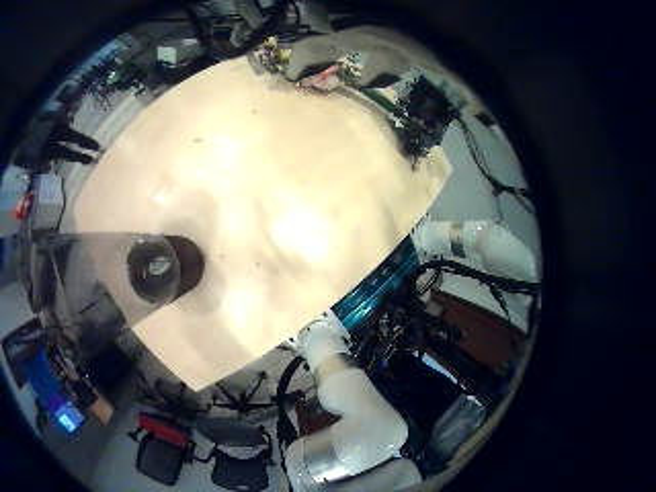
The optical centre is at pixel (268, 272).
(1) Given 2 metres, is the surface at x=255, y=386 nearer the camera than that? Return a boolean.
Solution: True
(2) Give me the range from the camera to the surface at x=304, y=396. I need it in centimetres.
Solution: 119.7 centimetres.
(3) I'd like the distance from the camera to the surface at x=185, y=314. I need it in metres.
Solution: 0.313 metres.
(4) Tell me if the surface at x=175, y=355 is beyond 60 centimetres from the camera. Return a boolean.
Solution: False
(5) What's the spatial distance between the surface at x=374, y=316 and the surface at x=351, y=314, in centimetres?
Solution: 9.0 centimetres.
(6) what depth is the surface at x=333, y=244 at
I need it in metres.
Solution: 0.294 metres.
